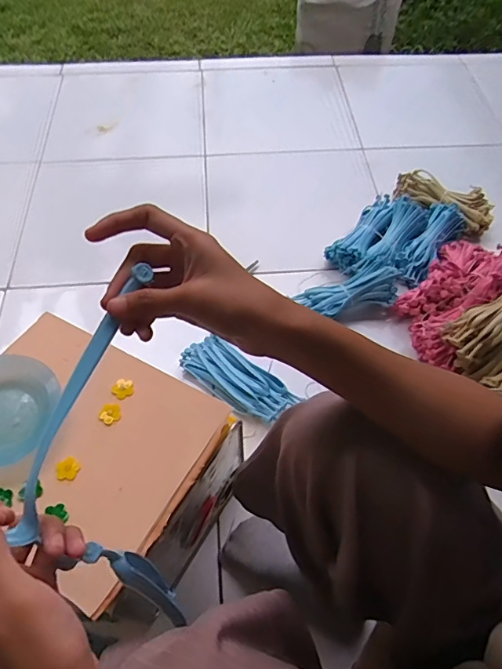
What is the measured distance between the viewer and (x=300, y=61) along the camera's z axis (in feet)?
4.235

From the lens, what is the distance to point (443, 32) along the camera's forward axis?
182.4 cm

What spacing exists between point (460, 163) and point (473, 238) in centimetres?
38.7

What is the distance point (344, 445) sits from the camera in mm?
333

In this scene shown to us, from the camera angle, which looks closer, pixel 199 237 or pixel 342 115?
pixel 199 237

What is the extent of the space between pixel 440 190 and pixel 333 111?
1.911 ft

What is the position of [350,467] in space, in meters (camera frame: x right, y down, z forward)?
(0.072, 0.097, 0.334)

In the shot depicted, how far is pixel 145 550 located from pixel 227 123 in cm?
129.2

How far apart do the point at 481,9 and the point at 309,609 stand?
2.151 meters

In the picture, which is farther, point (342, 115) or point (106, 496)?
point (342, 115)

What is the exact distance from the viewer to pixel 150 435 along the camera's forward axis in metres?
0.518

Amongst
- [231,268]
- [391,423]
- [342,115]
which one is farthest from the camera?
[342,115]

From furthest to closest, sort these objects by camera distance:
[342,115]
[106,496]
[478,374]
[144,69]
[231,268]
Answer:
[342,115] → [144,69] → [478,374] → [106,496] → [231,268]

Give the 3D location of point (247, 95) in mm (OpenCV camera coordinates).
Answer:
(-9, -678, 1356)

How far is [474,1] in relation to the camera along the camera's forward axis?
71.27 inches

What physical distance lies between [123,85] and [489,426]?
1.331m

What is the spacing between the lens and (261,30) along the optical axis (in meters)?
1.916

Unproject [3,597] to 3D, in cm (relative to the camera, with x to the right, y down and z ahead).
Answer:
(-11.7, 12.4, 21.9)

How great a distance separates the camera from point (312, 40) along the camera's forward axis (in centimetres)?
161.3

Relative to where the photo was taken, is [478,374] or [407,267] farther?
[407,267]

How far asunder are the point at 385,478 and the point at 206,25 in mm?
2097

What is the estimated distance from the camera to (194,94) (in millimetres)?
1297

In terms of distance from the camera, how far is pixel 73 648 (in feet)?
0.715
